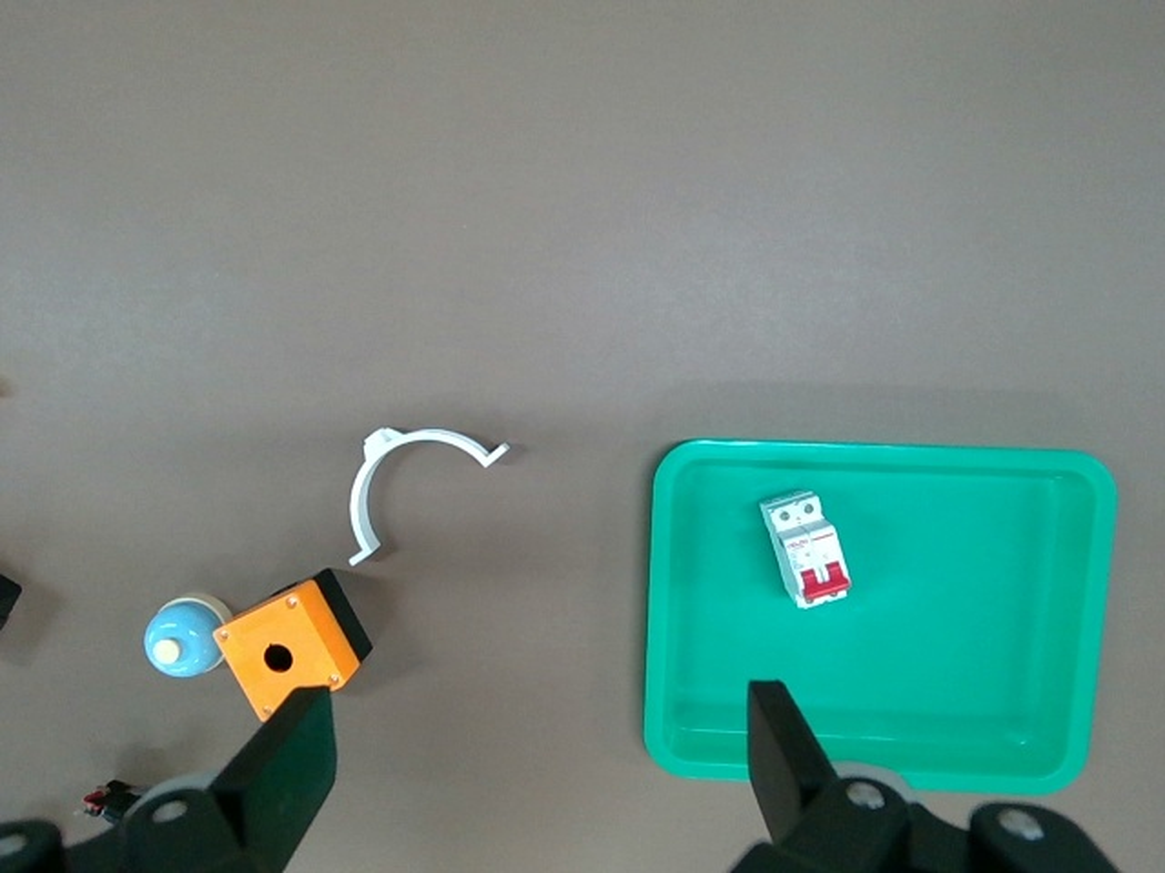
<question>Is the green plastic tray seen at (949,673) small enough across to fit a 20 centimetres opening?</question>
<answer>no</answer>
